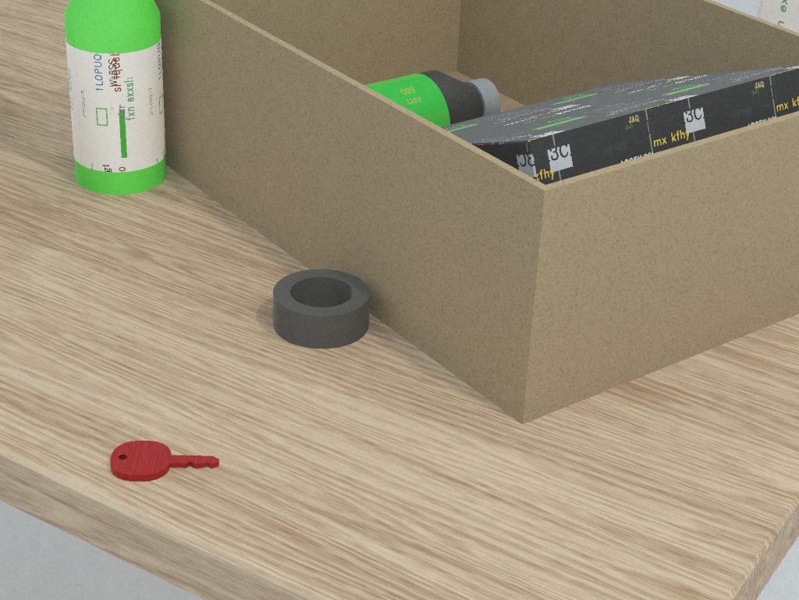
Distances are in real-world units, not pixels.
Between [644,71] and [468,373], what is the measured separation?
302mm

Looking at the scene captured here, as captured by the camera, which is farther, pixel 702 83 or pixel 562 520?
pixel 702 83

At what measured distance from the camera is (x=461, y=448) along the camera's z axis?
2.240 feet

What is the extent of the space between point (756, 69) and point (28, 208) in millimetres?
430

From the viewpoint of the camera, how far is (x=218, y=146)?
0.877m

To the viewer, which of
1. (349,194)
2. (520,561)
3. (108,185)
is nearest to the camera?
(520,561)

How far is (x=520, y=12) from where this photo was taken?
1022 mm

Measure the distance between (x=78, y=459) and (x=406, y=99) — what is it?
346 mm

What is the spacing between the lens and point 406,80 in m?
0.927

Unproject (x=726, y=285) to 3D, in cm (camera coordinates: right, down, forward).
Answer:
(16.4, -0.7, 75.4)

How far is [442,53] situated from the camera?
1.082m

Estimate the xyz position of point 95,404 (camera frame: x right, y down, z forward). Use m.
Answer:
(-0.142, 0.049, 0.703)

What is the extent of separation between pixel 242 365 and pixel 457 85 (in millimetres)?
283

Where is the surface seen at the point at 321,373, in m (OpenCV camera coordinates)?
(-0.038, 0.036, 0.735)

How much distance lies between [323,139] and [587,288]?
0.569 feet

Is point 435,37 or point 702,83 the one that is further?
point 435,37

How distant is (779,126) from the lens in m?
0.725

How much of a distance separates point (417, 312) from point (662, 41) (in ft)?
0.922

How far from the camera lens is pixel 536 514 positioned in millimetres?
642

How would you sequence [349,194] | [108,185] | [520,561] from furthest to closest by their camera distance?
[108,185] > [349,194] > [520,561]

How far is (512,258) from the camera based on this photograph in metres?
0.675

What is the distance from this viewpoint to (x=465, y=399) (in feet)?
2.358
